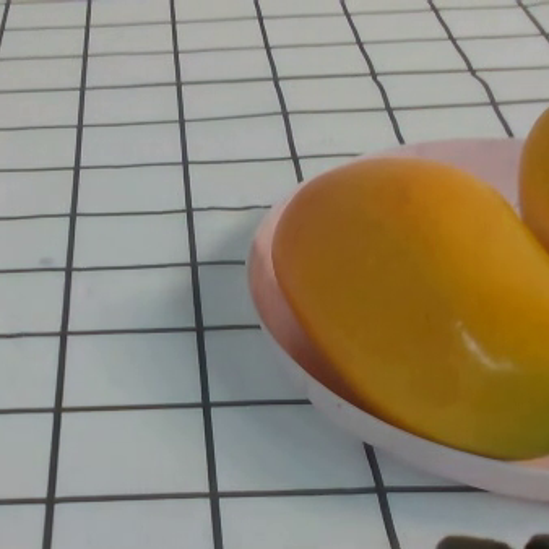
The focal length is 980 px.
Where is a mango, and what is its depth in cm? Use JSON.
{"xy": [458, 333], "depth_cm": 25.5}
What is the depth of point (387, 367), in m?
0.271
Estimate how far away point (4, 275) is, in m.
0.381
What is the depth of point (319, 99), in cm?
47.5
